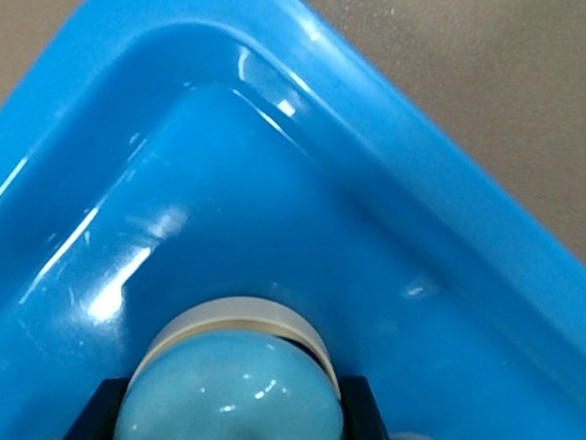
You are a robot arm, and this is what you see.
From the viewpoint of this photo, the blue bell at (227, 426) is 117 mm away.
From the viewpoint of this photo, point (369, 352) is 153 mm away.
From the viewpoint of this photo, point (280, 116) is 133 mm away.
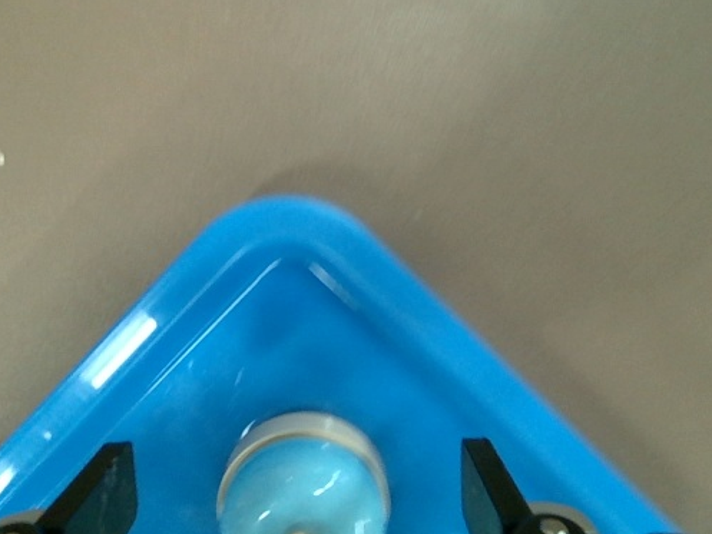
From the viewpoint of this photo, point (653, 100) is 200 mm away.
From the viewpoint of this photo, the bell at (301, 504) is 183 mm away.
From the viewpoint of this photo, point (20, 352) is 206 mm away.
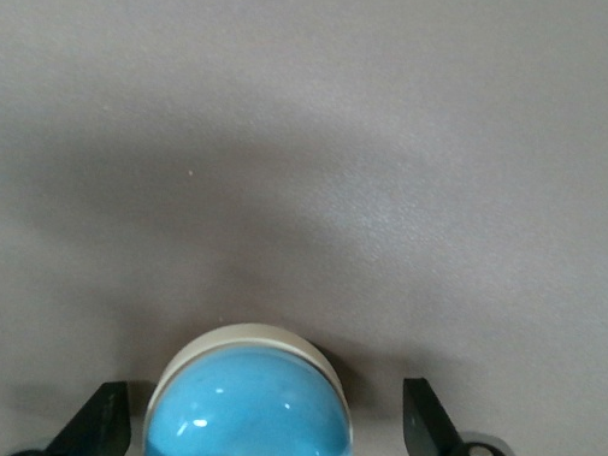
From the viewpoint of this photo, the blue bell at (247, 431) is 116 mm away.
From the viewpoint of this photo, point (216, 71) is 139 mm away.
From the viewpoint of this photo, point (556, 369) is 157 mm away.
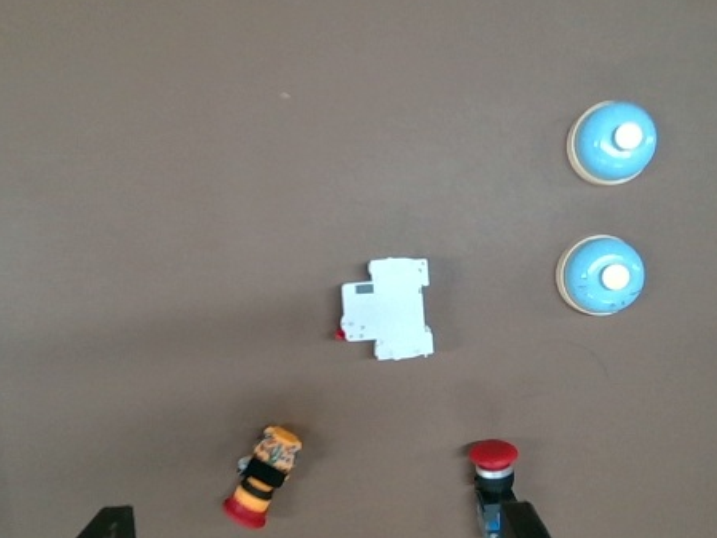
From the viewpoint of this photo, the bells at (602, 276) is 462 mm away.
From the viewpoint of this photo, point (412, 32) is 497 mm away.
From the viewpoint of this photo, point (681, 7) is 491 mm away.
